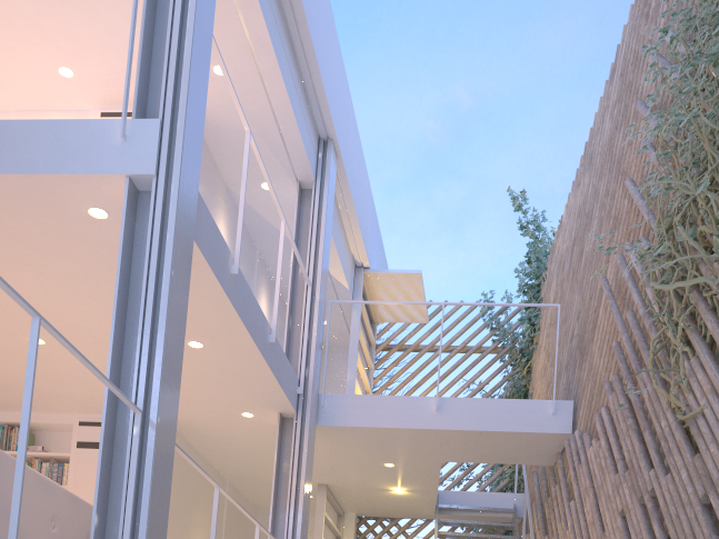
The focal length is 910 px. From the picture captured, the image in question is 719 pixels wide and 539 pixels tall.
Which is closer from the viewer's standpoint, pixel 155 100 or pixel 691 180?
pixel 691 180

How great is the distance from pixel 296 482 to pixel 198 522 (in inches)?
41.8

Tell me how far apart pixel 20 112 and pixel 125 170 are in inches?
83.5

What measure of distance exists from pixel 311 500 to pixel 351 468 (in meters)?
0.85

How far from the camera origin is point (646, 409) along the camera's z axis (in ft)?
10.5

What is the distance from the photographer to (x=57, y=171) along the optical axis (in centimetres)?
295

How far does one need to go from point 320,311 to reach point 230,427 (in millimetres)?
729

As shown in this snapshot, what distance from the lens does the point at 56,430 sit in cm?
492

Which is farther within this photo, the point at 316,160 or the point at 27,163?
the point at 316,160

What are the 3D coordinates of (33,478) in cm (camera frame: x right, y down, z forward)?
(-95, 57, 268)

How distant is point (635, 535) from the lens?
2819 mm

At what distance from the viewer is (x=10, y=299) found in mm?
3698

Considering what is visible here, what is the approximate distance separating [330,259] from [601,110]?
165 cm

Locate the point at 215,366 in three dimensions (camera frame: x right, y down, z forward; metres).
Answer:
(-0.62, 0.39, 4.10)

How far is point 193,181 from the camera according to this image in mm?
3015

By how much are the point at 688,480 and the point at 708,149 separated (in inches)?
30.9

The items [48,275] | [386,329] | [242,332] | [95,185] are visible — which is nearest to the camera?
[95,185]

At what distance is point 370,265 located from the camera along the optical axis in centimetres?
625

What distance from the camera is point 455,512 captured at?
6.03 meters

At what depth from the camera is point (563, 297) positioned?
541 cm

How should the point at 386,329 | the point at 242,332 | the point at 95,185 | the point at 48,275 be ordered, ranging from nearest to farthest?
the point at 95,185, the point at 48,275, the point at 242,332, the point at 386,329

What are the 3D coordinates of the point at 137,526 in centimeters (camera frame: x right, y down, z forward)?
(-61, 65, 246)
